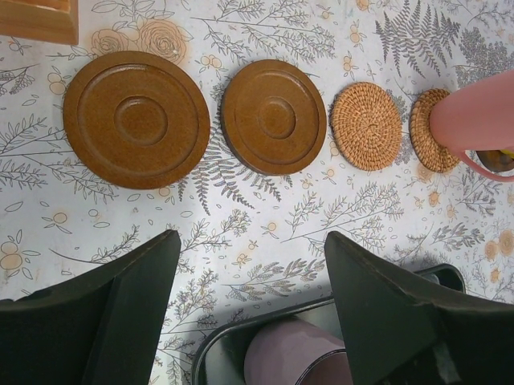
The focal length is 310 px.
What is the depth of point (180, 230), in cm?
26.7
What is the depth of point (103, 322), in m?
0.07
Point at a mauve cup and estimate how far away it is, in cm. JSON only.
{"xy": [291, 352], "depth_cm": 23.8}
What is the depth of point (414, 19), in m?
0.39
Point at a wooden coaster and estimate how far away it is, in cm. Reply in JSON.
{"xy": [136, 118], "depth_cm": 24.6}
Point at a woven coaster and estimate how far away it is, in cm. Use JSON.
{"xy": [365, 116], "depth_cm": 34.4}
